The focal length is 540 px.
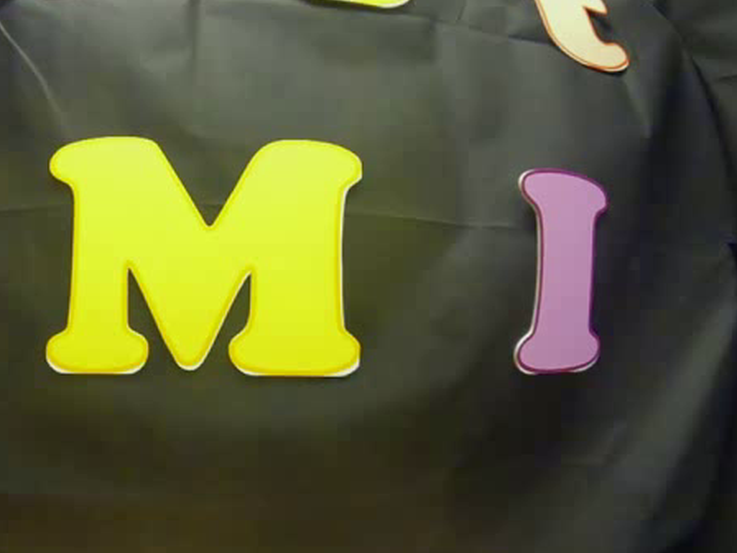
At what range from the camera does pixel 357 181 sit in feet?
2.039

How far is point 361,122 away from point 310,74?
9.3 cm

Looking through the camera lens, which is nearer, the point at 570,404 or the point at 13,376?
the point at 13,376

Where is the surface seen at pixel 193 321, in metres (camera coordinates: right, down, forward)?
(-0.188, 0.053, 0.545)

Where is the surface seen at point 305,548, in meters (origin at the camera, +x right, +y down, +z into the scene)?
(-0.062, 0.383, 0.580)

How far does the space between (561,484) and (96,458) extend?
644 mm

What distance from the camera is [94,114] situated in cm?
54.1

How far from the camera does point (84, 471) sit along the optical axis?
492mm

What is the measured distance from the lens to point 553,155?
0.715m

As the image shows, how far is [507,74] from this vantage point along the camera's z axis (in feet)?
2.351

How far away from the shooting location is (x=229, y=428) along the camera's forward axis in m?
0.549

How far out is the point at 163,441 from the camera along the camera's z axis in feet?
1.721

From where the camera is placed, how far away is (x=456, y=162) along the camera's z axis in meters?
0.668

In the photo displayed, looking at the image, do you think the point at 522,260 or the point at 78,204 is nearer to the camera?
the point at 78,204

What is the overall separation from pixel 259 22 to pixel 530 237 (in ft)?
1.524

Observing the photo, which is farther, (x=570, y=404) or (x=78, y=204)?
(x=570, y=404)

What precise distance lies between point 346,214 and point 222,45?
11.50 inches

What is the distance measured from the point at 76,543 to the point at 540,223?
0.762 m

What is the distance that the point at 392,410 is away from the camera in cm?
60.9

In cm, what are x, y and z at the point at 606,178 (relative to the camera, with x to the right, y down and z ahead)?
(36.9, -18.3, 73.8)

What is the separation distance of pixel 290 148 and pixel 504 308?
337mm
